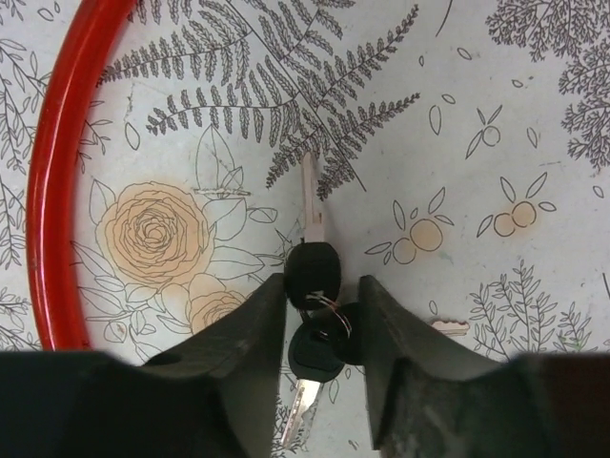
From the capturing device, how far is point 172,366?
2.78 inches

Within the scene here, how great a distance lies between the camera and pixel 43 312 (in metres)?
0.147

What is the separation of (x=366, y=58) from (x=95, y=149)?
9.9cm

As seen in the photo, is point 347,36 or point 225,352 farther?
point 347,36

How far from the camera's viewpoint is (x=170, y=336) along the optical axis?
15.9 cm

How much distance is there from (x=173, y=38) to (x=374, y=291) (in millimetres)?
106

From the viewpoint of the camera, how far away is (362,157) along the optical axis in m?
0.145

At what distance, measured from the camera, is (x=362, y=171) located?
0.146 meters

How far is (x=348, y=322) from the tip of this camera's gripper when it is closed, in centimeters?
1.7

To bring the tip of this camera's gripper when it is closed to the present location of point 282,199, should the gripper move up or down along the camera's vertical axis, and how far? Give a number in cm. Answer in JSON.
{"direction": "up", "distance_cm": 3.0}

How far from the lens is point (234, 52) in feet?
0.459

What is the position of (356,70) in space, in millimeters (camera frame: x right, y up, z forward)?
(18, 54, 140)

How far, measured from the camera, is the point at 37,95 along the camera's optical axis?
144 mm

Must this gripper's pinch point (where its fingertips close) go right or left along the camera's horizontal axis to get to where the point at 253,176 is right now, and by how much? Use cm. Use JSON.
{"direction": "left", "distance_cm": 2.4}

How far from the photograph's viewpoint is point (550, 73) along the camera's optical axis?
13.9 cm

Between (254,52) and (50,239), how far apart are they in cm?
9.4

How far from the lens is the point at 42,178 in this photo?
13.8 cm

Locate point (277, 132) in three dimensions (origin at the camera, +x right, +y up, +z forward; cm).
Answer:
(-0.9, 3.4, 14.4)

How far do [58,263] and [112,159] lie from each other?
0.041 meters

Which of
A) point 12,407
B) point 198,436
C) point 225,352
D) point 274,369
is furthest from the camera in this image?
point 274,369

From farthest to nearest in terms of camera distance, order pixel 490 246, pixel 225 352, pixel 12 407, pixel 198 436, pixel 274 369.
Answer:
1. pixel 490 246
2. pixel 274 369
3. pixel 225 352
4. pixel 198 436
5. pixel 12 407

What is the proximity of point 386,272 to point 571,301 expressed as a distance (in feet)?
0.241

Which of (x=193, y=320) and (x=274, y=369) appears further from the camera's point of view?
(x=193, y=320)

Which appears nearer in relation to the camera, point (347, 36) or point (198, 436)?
point (198, 436)

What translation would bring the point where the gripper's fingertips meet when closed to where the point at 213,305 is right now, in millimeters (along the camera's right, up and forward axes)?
(-40, -9, 7)

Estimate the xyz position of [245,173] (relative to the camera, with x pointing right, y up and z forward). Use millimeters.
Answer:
(-21, 20, 147)
